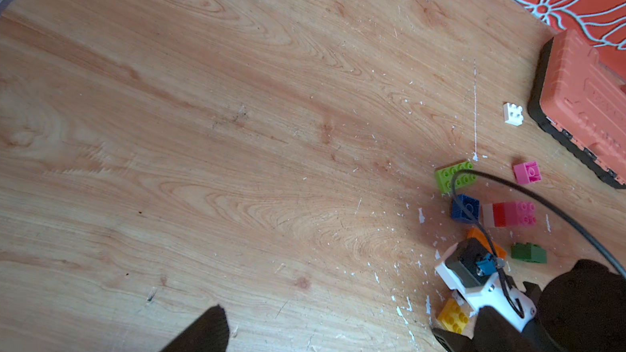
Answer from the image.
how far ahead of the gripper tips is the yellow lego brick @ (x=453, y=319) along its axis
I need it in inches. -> 6.0 inches.
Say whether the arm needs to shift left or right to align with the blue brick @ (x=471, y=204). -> Right.
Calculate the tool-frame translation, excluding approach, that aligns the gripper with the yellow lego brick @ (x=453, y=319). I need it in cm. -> Right 12.7 centimetres; down 21.7 centimetres.
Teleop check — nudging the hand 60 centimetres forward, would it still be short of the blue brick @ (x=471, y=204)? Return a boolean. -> False
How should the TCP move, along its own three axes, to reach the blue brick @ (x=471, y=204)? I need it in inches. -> Right 6.8 inches; down 5.0 inches; forward 10.0 inches.
